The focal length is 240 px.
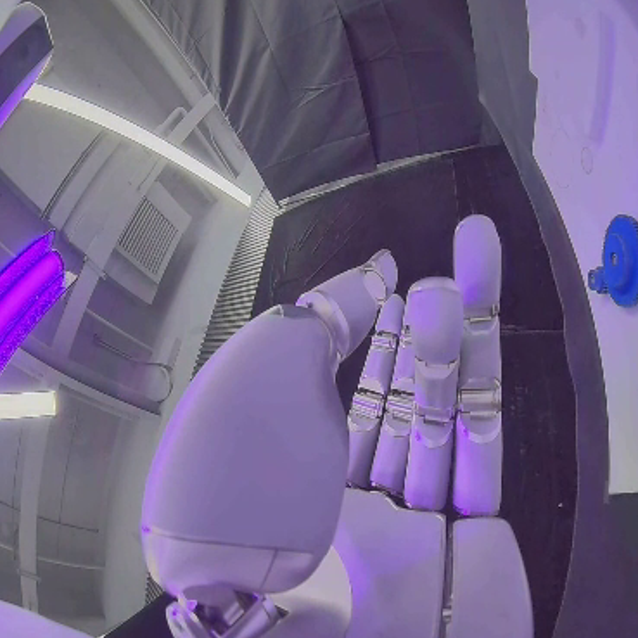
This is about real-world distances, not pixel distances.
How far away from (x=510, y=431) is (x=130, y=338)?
2.462 metres

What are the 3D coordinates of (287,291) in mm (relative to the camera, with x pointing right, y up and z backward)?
(-149, 108, -1123)

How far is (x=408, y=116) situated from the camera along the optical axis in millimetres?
1010

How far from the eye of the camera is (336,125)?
1.090 m

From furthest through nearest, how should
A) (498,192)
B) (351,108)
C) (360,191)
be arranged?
(360,191) > (351,108) > (498,192)

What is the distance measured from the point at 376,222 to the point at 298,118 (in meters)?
0.619

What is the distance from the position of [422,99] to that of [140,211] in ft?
6.656

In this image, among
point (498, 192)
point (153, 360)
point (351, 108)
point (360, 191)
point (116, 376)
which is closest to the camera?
point (498, 192)

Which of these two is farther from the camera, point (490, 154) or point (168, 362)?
point (168, 362)

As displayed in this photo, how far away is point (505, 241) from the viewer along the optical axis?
29.56 inches

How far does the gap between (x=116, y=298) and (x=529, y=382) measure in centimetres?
252.0

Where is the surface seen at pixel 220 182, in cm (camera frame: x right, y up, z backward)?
(-76.8, 87.5, -166.2)

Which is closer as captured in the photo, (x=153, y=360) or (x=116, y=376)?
(x=116, y=376)

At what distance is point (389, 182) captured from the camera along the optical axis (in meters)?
1.131

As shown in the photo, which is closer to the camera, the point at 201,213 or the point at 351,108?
the point at 351,108

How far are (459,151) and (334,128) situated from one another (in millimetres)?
671

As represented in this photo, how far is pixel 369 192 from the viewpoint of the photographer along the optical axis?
1.163 m

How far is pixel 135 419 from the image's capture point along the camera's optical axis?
4.472 ft

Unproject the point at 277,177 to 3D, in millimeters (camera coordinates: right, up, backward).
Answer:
(-256, 710, -1364)

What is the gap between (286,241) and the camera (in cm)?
129.2

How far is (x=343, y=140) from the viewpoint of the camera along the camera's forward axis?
3.744 ft

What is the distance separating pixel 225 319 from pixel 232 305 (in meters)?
0.075

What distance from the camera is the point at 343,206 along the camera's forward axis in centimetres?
120.3
